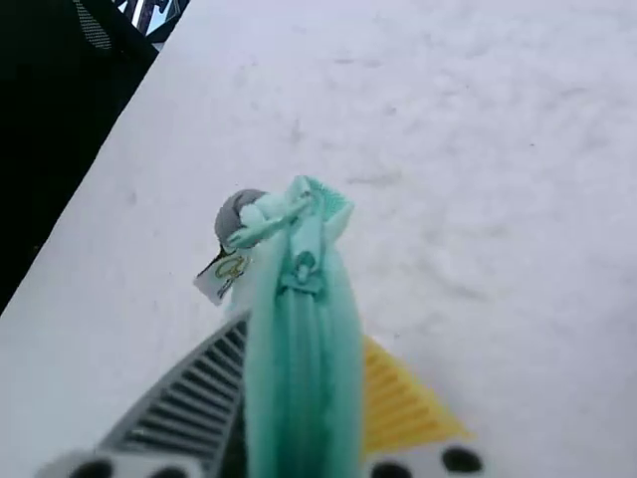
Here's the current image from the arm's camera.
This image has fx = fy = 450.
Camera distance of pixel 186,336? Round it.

Pixel 186,336 sits about 11 inches away.

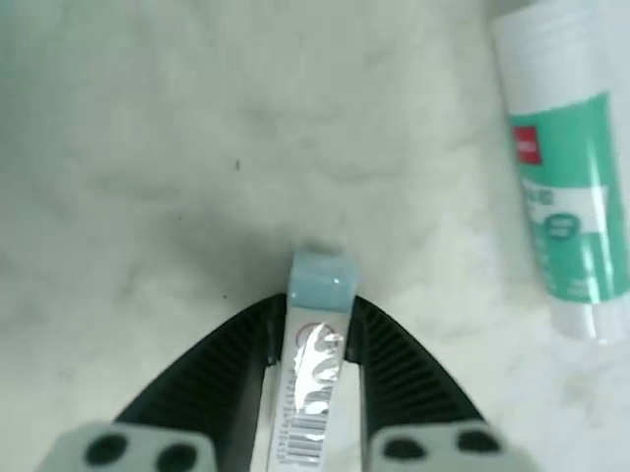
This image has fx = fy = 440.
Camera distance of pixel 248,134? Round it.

Pixel 248,134 sits about 5 inches away.

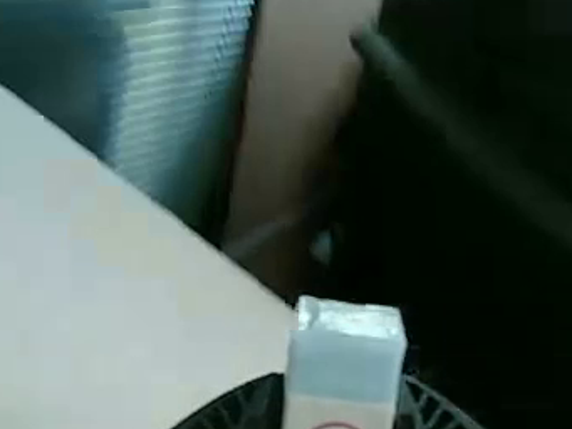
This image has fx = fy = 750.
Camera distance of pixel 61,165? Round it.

Pixel 61,165 sits about 25 inches away.

